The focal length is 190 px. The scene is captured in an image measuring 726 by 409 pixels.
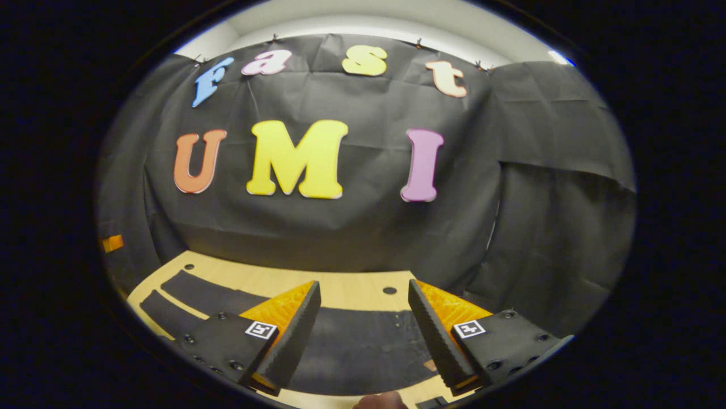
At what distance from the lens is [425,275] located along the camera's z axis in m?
0.758

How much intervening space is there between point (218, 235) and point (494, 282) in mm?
1323

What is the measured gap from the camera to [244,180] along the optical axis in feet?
1.757

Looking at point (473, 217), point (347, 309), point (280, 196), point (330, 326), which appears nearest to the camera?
point (330, 326)

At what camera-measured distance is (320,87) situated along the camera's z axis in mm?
508

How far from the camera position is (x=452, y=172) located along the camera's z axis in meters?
0.663

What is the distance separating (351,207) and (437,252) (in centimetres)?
44.2

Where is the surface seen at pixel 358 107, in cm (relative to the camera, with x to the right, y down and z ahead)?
(-2.1, -40.4, 55.1)

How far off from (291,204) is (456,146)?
0.684 m

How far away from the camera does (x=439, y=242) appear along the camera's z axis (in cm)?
72.6

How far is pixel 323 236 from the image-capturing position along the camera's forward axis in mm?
619

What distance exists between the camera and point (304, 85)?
0.494 m

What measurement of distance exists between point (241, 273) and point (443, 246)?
0.829 meters

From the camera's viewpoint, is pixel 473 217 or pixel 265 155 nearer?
pixel 265 155

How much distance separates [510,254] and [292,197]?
1016 millimetres

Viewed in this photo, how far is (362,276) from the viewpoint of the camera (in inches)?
26.36

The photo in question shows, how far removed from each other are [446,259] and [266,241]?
0.767 meters

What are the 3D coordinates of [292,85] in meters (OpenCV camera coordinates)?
(-0.264, -0.515, 0.486)

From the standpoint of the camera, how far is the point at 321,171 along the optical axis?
0.574 m

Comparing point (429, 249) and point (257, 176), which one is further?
point (429, 249)

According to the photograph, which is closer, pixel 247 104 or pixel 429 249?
pixel 247 104

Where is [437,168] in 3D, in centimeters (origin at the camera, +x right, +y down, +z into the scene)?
(27.8, -17.5, 64.2)

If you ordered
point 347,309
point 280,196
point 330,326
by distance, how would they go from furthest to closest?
point 280,196 → point 347,309 → point 330,326
